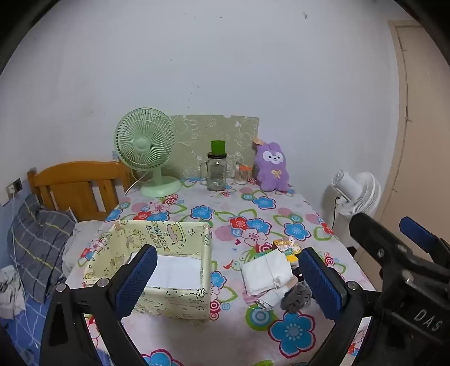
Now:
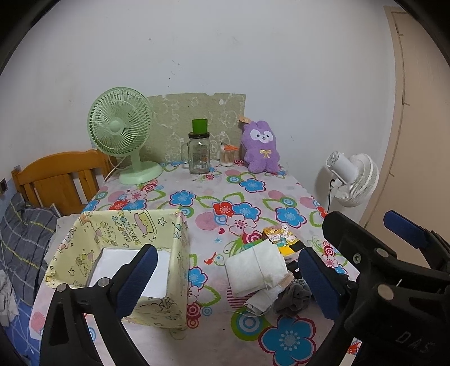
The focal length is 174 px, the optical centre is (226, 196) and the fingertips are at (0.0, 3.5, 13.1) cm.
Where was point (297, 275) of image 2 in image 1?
[300, 278]
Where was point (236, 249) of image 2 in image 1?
[250, 257]
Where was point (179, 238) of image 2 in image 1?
[208, 245]
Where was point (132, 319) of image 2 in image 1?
[163, 312]
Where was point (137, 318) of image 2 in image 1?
[168, 310]
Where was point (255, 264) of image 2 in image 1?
[266, 268]
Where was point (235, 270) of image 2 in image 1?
[249, 274]
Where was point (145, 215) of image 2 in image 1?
[177, 226]
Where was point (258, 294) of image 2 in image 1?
[268, 293]
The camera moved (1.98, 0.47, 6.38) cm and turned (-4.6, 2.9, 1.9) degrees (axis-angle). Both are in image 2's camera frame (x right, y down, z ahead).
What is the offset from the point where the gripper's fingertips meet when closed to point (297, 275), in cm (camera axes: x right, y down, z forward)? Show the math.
Same point in image 1: (300, 278)
Lens distortion: too large to triangulate
Depth: about 24.8 cm
Right of the camera: about 11.6 cm
Down from the camera: about 12.9 cm
From the fingertips = (right, down, depth) - fingertips = (11.6, 12.9, 24.8) - (0.0, 3.5, 13.1) = (11.6, 9.4, 11.7) cm
Would the fingertips close on that exact spot? no
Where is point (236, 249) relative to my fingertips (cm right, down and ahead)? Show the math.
Same point in image 1: (250, 257)
Lens distortion: small
Without the rotation = (250, 257) rotated by (4.6, -2.9, -1.9) degrees = (242, 241)
Disparity in y = 241 - 249 = -8 px, too small to triangulate
Depth: about 32.0 cm
Right of the camera: about 1.9 cm
Down from the camera: about 10.1 cm
From the fingertips = (right, down, depth) - fingertips = (1.9, 10.1, 32.0) - (0.0, 3.5, 13.1) = (1.9, 6.6, 18.9) cm
Would the fingertips close on that exact spot? no
